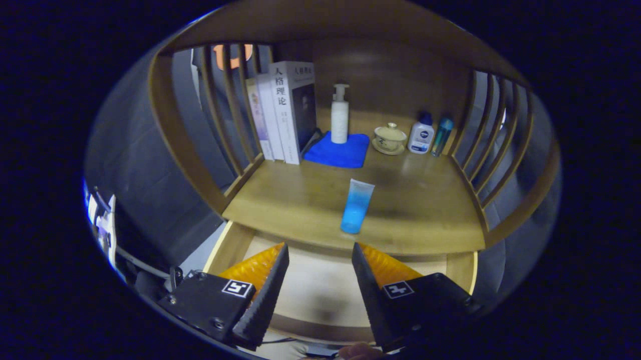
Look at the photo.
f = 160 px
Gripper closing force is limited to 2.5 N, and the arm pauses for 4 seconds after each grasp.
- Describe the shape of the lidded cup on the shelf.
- It is a rounded bowl shape with a domed lid topped by a small knob, sitting on a saucer.
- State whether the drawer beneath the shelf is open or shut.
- The drawer is open.
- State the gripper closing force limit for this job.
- The gripper closing force is limited to 2.5 N.
- Camera-to-pixel (x=311, y=144) range (centimetres)? Use a full sentence.
- Pixel (x=311, y=144) has a depth from the camera of 38.9 cm.
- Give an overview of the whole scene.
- A two-jawed gripper with orange pads faces a wooden desktop shelf with slatted sides and a drawer below. Thick books, a pump bottle, a blue cloth, a lidded cup and a couple of small bottles are arranged towards the back. A blue tube stands near the front edge.
- camera distance: the blue tube at pixel (x=356, y=206) less than the white-and-blue bottle at pixel (x=421, y=134)? Answer yes or no.
- yes
- Looking at this photo, what's the depth of the teal bottle at pixel (x=441, y=136) (centimetres)? Use a full sentence.
- The teal bottle at pixel (x=441, y=136) appears at a camera distance of 34.2 cm.
- I'm trying to figure out if pixel (x=357, y=114) or the countertop stand books at pixel (x=283, y=112) is closer to the camera. Which? Use a full sentence.
- Of pixel (x=357, y=114) and the countertop stand books at pixel (x=283, y=112), nearest the camera position is the countertop stand books at pixel (x=283, y=112).
